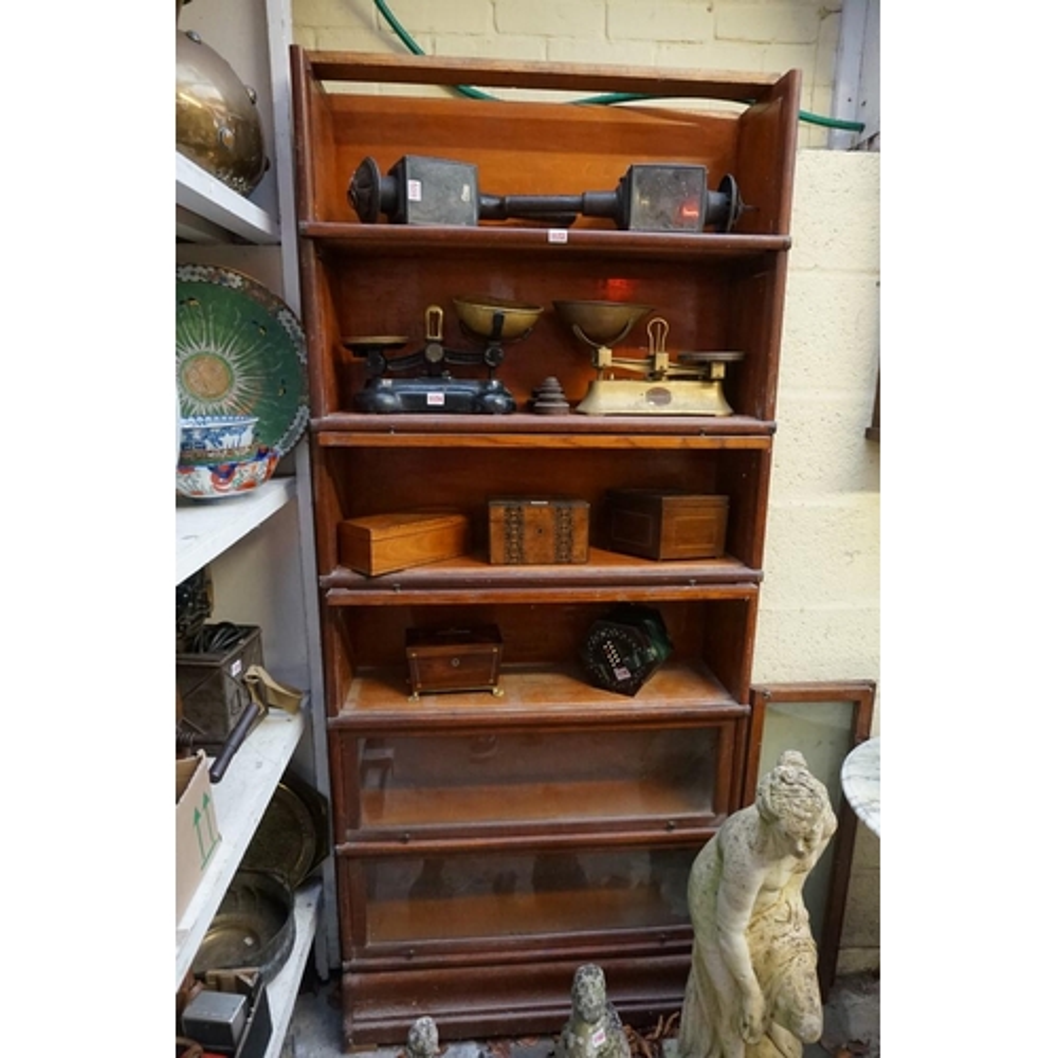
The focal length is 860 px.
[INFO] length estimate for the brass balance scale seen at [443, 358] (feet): 1.2
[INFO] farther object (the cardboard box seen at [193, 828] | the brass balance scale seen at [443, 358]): brass balance scale
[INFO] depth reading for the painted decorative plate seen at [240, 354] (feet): 5.2
